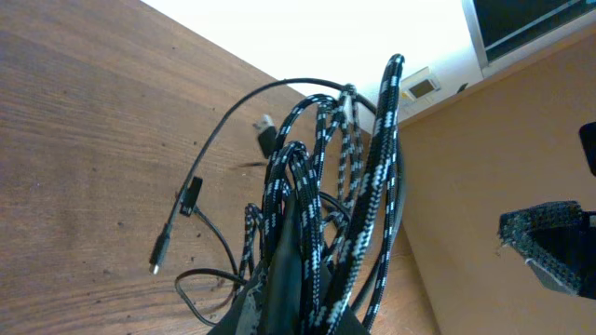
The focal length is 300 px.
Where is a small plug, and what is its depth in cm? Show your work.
Pixel: (162, 243)
Endpoints: (152, 272), (168, 224)
Size in the image = √((168 - 152)² + (272 - 224)²) = 51 px
Real size ≈ 5.1 cm
Distance from the camera = focal length · real size / size in the image = 300 · 5.1 / 51 = 30.0 cm
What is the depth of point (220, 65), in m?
0.515
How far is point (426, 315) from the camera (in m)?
0.795
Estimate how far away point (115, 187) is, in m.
0.296
